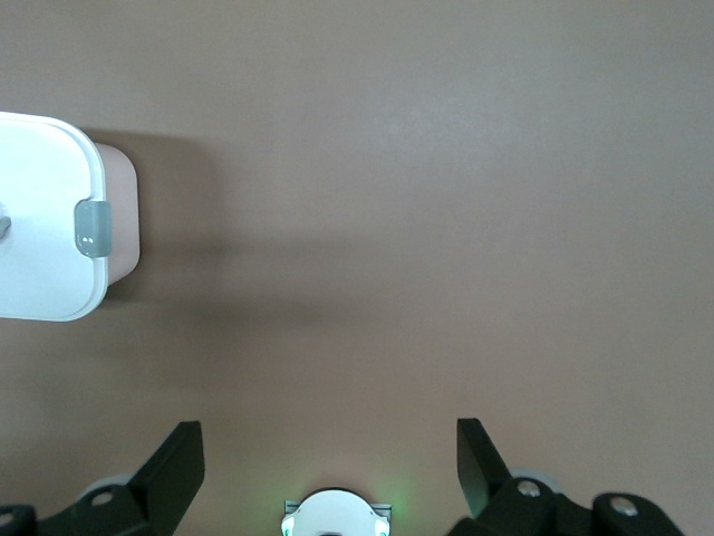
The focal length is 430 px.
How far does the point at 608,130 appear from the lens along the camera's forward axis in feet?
1.981

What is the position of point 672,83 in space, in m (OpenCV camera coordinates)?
(0.430, -0.256, 0.588)

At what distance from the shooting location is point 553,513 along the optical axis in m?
0.097

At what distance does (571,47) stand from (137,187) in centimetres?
64.6

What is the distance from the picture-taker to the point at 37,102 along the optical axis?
61.4cm

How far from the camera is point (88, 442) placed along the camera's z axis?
73.9cm

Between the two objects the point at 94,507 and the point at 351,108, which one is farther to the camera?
the point at 351,108

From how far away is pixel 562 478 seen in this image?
0.730 meters

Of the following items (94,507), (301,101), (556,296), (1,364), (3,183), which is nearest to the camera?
(94,507)

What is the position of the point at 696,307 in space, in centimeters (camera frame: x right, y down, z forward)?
(51.8, 5.8, 65.7)

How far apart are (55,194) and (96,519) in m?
0.503

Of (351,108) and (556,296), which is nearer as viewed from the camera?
(351,108)

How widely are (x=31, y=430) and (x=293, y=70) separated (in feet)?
2.430

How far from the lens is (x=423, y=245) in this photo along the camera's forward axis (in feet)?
2.124

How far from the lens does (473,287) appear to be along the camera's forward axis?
66.0 cm

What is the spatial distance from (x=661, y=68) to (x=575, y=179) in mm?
179

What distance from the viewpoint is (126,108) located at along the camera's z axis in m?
0.613
